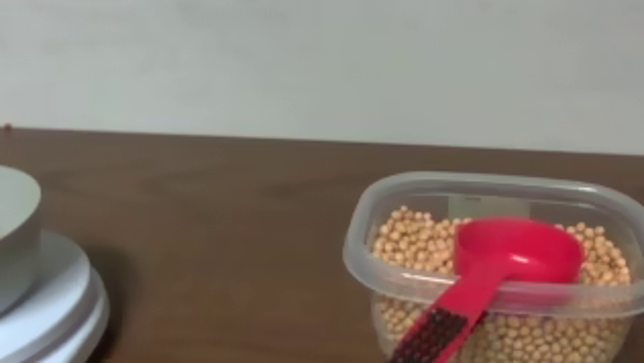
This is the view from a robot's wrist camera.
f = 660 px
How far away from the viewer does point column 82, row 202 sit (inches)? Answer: That's 21.1 inches.
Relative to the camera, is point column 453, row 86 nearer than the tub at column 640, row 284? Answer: No
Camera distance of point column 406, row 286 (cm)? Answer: Roughly 29.6 centimeters.
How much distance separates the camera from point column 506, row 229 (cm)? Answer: Approximately 34.2 centimeters.
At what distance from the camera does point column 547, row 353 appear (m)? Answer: 0.309 meters or so.
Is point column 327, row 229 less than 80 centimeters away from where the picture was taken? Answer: Yes
